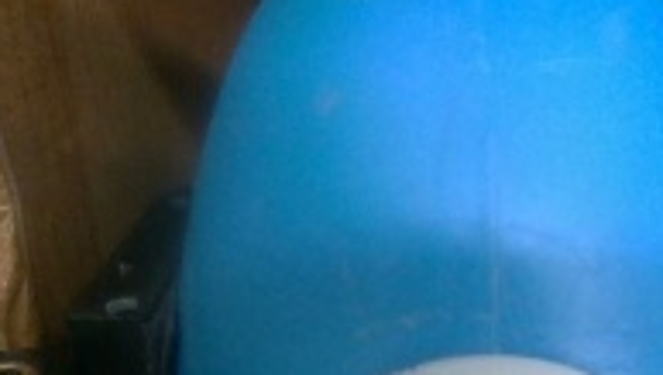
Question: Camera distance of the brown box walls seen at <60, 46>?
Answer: 8.6 centimetres

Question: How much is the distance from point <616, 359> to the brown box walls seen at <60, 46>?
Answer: 6.7 centimetres

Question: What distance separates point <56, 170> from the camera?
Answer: 8.2 centimetres

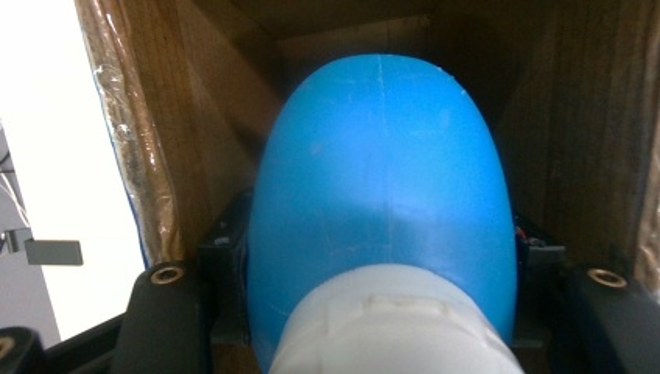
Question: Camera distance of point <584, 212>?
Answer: 7.3 centimetres

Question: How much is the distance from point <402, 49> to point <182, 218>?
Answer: 18.2 centimetres

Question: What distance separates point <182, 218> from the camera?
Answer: 6.7 centimetres

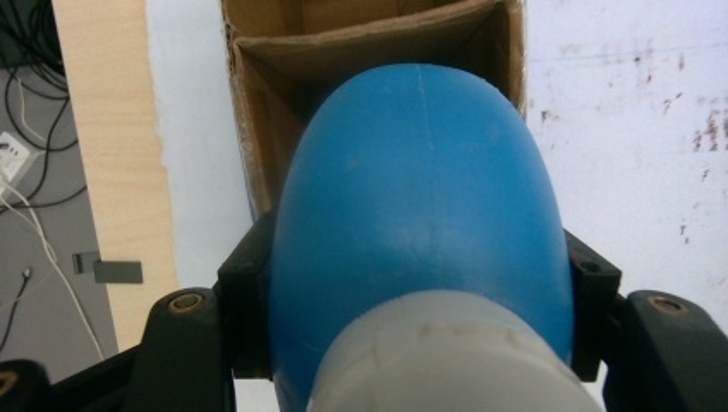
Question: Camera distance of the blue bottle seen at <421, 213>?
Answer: 7.0 centimetres

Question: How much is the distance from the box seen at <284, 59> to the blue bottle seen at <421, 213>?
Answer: 10.7 centimetres

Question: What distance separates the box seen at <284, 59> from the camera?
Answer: 14.7 centimetres

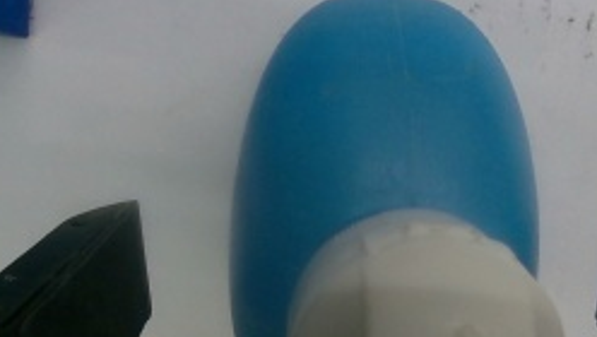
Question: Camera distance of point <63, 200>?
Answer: 24.5 centimetres

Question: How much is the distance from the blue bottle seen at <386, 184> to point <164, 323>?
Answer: 21.4 centimetres

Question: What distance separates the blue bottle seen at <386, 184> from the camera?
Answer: 6.9 centimetres

